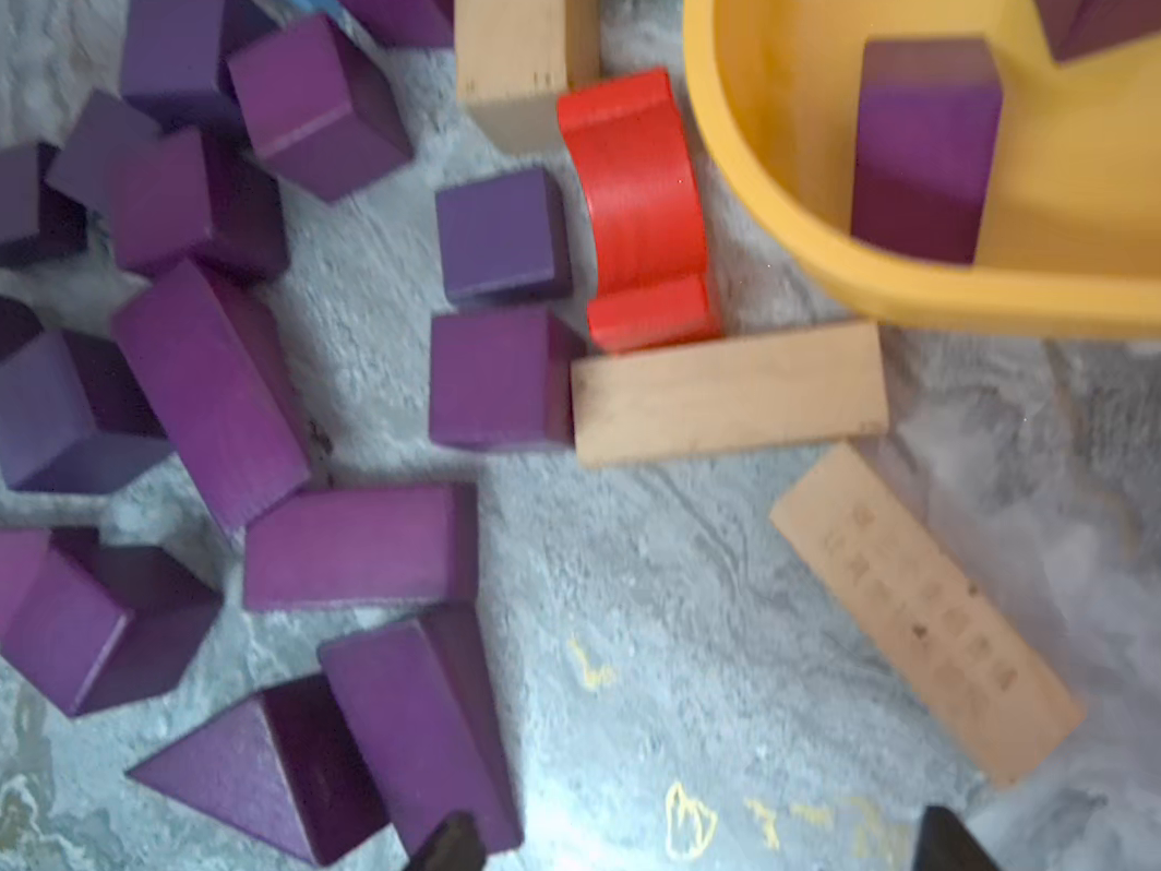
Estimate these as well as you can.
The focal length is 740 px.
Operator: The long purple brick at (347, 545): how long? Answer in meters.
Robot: 0.062 m
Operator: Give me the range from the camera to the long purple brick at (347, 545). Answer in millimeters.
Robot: 188 mm
